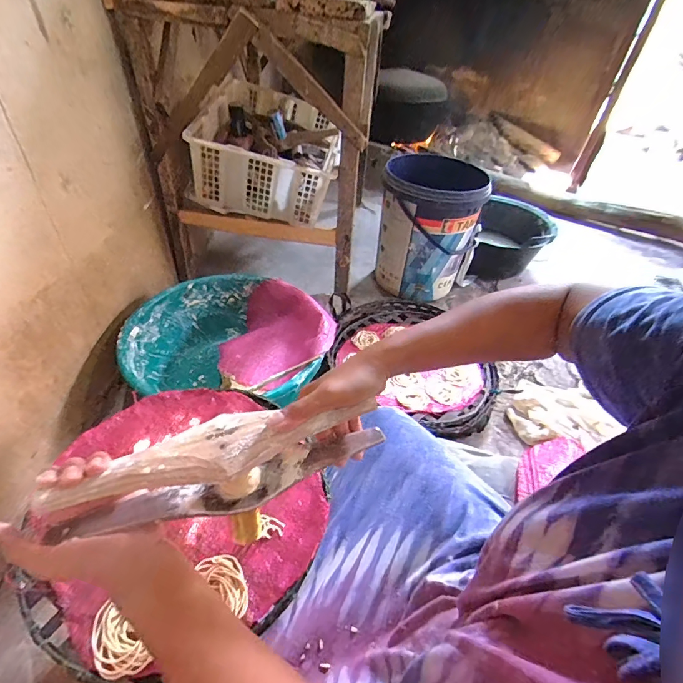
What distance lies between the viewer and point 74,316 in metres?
0.782

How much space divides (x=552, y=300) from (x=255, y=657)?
0.432 meters

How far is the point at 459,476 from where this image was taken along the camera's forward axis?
0.628 metres

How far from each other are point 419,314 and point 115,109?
909 mm

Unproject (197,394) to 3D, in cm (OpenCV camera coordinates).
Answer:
(-23.0, 8.4, 62.7)

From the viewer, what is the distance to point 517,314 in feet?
1.377

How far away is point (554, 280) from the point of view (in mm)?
1657

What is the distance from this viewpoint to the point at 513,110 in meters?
2.374

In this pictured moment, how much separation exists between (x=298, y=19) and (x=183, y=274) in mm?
735

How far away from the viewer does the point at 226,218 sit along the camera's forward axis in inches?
42.34

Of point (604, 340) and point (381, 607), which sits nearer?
point (604, 340)

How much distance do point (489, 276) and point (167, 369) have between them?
3.688 ft

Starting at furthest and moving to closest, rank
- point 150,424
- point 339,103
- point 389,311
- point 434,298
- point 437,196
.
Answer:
point 434,298, point 389,311, point 437,196, point 339,103, point 150,424

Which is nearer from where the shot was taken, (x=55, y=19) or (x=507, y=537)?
(x=507, y=537)

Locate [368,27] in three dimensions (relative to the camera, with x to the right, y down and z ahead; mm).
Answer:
(55, -648, 811)

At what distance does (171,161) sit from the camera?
100.4 cm

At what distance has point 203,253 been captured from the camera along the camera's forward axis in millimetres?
1421

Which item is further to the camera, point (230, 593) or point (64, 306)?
point (64, 306)

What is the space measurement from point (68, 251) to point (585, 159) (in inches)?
91.40

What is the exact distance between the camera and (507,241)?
4.550ft

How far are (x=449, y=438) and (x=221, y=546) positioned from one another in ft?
1.774

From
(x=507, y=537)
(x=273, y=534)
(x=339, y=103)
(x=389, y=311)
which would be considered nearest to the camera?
(x=507, y=537)

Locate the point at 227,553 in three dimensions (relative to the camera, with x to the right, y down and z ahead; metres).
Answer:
(-0.134, 0.249, 0.461)
